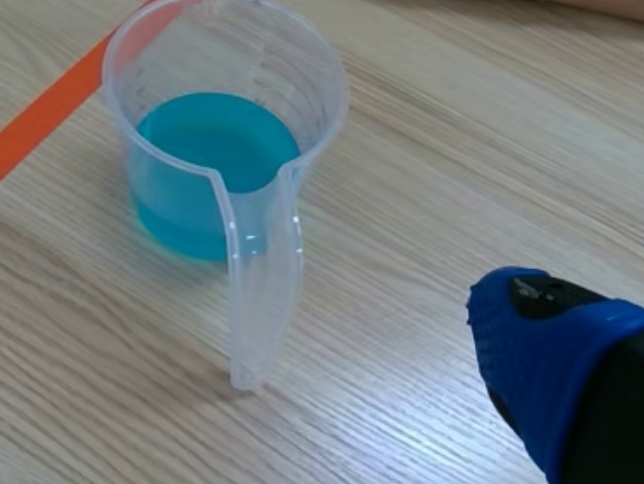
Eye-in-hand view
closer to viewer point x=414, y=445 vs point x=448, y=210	point x=414, y=445
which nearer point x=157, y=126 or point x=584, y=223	point x=157, y=126
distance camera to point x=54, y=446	0.256 metres
